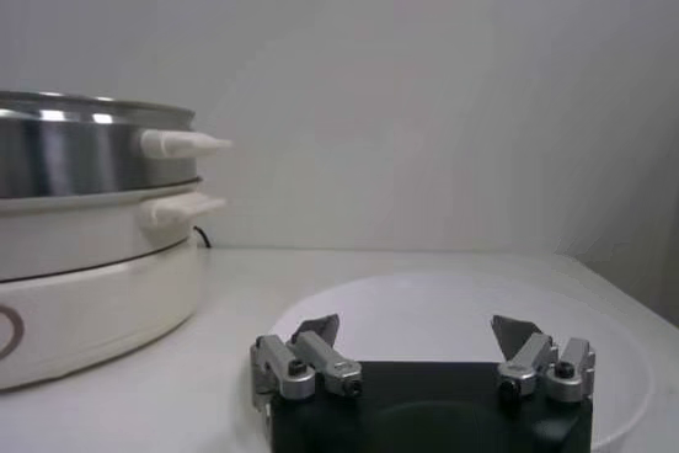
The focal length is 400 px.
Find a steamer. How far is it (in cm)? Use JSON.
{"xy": [94, 233], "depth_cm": 32.6}
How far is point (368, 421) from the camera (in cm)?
12.9
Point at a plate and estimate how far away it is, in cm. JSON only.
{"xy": [431, 302], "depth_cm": 48.4}
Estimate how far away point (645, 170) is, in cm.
72.7
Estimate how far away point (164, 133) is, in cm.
35.3
